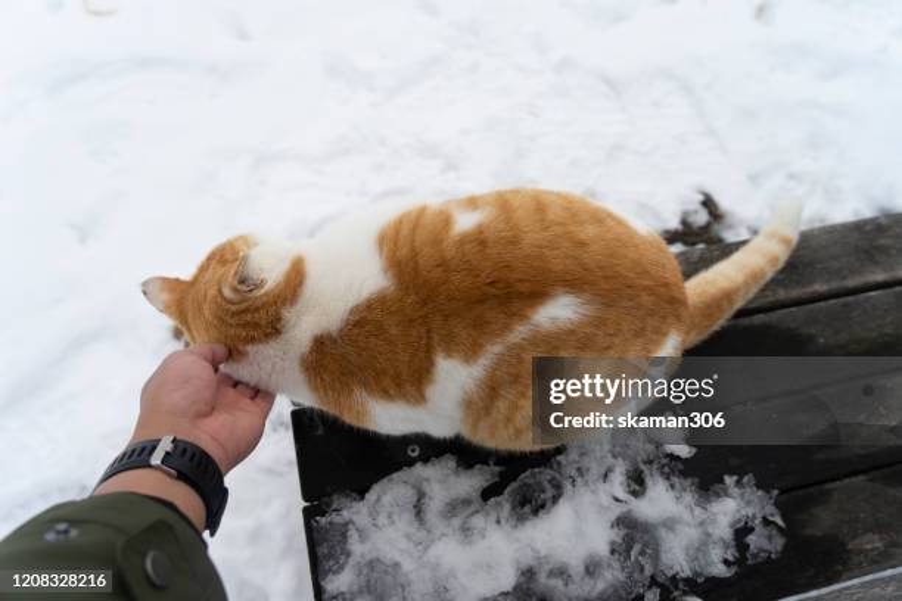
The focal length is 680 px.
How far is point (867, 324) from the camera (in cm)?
59.4
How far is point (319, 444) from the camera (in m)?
0.558
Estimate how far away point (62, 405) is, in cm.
64.1
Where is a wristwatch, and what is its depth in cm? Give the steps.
Position in the image: (179, 469)
Endpoints: (128, 447), (227, 495)
Size in the image = √((227 - 128)² + (495 - 447)²) = 110 px
True size ≈ 7.2 cm
Distance = focal length · true size / size in the image = 680 · 7.2 / 110 = 44.5 cm
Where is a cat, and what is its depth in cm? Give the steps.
Position in the image: (456, 305)
Endpoints: (159, 310), (787, 257)
Size in the image = √((787 - 159)² + (310 - 257)²) = 630 px
True size ≈ 45.0 cm
Distance = focal length · true size / size in the image = 680 · 45.0 / 630 = 48.6 cm
